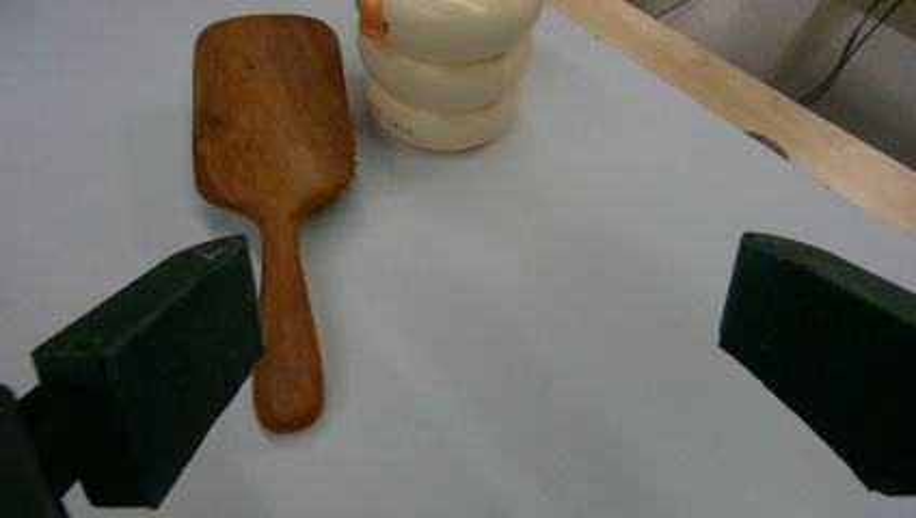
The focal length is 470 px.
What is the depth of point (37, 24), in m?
0.330
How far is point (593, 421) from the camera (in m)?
0.223
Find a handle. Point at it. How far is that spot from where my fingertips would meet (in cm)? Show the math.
Where the fingertips would meet: at (494, 286), depth ≈ 11.2 cm
Handle: at (288, 372), depth ≈ 20.4 cm
Forward = object depth - fingertip depth = 20.4 - 11.2 = 9.2 cm
Right of the fingertips ≈ -8.2 cm
Down from the fingertips ≈ 4.3 cm
Distance = sqrt(forward^2 + right^2 + down^2) = sqrt(9.2^2 + (-8.2)^2 + 4.3^2) = 13.1 cm
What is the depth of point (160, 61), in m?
0.323
